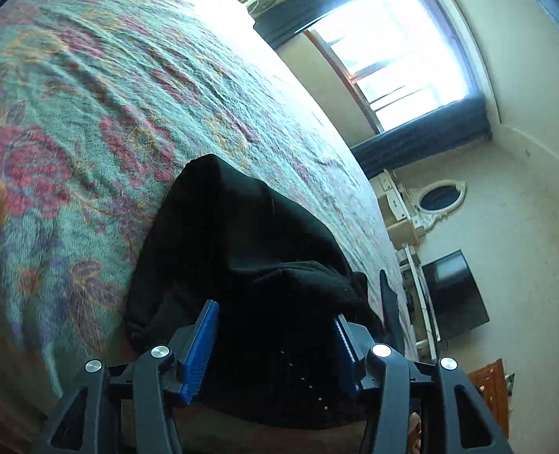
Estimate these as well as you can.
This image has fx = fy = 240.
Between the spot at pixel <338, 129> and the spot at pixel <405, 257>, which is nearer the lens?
the spot at pixel <405, 257>
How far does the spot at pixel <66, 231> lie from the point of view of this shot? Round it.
~9 cm
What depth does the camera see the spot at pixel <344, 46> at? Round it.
~242 cm
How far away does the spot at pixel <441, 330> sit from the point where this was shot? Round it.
~158 cm
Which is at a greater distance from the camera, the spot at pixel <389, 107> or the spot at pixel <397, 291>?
the spot at pixel <389, 107>
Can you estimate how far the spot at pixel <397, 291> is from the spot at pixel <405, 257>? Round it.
~156 cm
